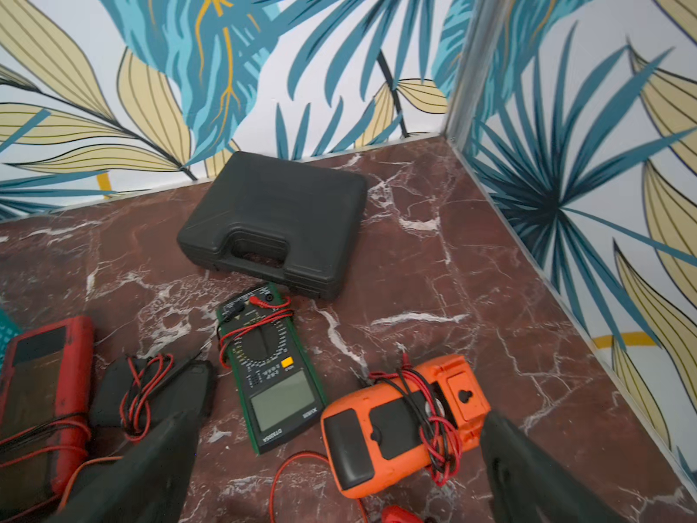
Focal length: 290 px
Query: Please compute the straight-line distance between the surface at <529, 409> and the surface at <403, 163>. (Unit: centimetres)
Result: 40.5 centimetres.
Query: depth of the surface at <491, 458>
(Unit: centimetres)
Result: 9.3 centimetres.
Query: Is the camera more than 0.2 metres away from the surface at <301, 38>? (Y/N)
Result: Y.
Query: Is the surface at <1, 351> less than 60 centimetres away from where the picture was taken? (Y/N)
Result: Y.
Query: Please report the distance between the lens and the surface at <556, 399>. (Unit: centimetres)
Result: 35.2 centimetres.
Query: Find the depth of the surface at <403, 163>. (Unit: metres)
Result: 0.558 metres.
